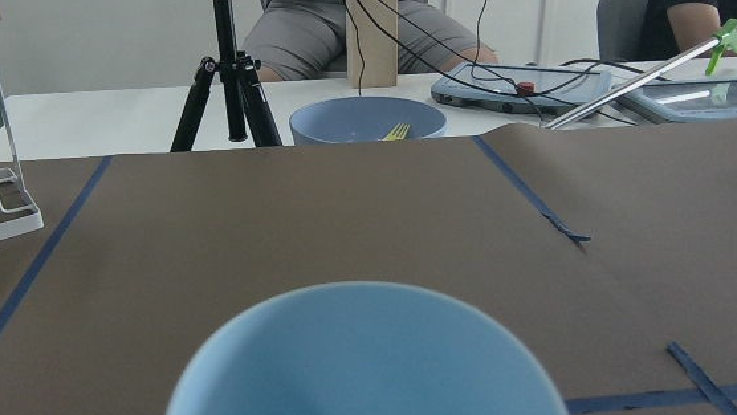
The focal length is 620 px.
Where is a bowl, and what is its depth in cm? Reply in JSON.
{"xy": [347, 119], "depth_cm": 84.3}
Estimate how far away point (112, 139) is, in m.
1.015
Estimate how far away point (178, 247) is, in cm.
47.5
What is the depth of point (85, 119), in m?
1.117
